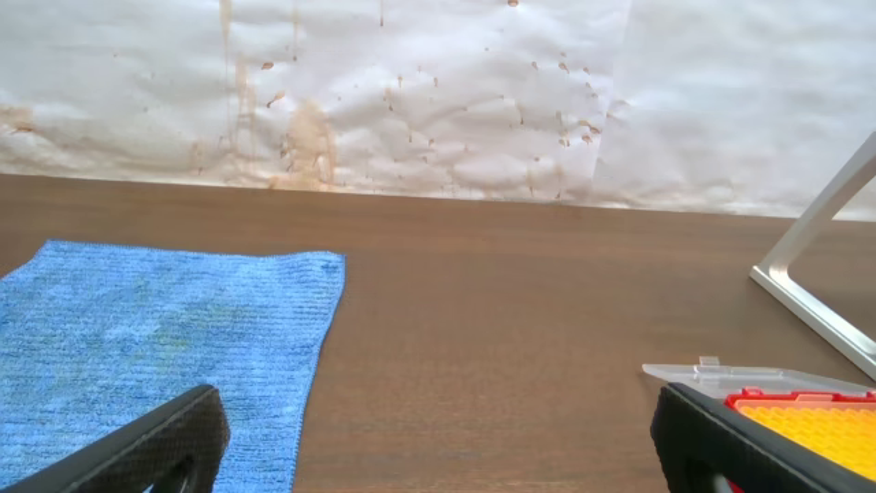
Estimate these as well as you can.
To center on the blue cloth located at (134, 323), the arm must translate left.
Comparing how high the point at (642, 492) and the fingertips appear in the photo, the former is lower.
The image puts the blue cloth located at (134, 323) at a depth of 356 millimetres.
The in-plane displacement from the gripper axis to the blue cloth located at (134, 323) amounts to 251 millimetres left and 139 millimetres down.
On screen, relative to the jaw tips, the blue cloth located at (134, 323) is higher.
